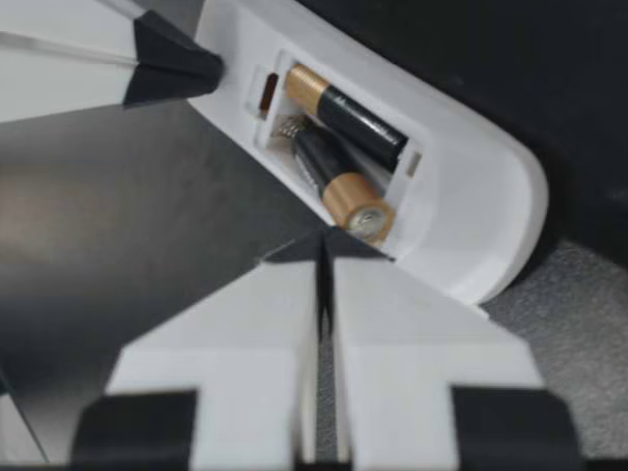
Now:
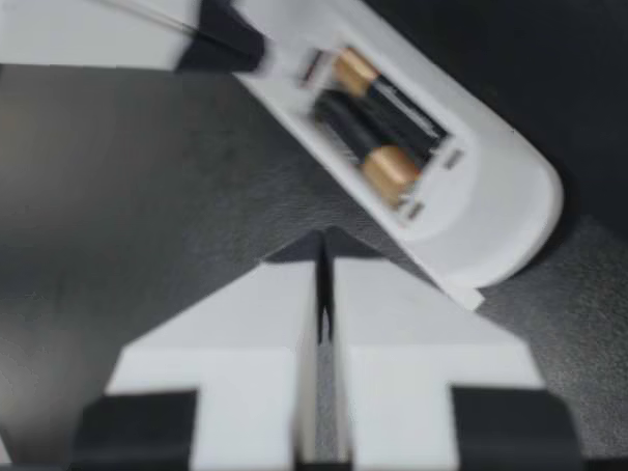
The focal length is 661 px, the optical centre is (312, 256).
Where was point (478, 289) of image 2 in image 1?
[482, 306]
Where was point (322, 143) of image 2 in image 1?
[289, 171]
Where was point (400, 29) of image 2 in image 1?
[356, 34]
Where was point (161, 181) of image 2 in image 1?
[170, 235]
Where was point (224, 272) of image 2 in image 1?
hidden
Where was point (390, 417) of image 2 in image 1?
moved
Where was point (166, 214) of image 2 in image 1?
[179, 268]
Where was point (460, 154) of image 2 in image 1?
[419, 156]
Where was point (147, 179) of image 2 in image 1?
[159, 236]
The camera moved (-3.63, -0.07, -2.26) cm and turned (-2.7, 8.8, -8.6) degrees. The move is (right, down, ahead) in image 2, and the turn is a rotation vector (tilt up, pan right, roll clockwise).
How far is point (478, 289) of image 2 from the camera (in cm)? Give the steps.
Same point in image 1: (482, 306)
Lens distortion: small
Corrected for the turn = (482, 306) rotated by (2.7, -8.8, 8.6) degrees = (370, 291)
Parallax in x = 370 - 478 = -108 px
Pixels from centre = 370 - 312 = 58 px
Depth = (focal length · move right - pixels from centre · move ahead) / parallax = (661 · (-3.63) - 58 · (-2.26)) / (-108) = (-2399.43 - (-131.08)) / (-108) = -2268.35 / (-108) = 21.0 cm
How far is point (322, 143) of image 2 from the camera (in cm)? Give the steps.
Same point in image 1: (289, 171)
Lens distortion: small
Corrected for the turn = (289, 171) rotated by (2.7, -8.8, 8.6) degrees = (202, 127)
Parallax in x = 202 - 322 = -120 px
Pixels from centre = 202 - 312 = -110 px
Depth = (focal length · move right - pixels from centre · move ahead) / parallax = (661 · (-3.63) - (-110) · (-2.26)) / (-120) = (-2399.43 - 248.6) / (-120) = -2648.03 / (-120) = 22.1 cm
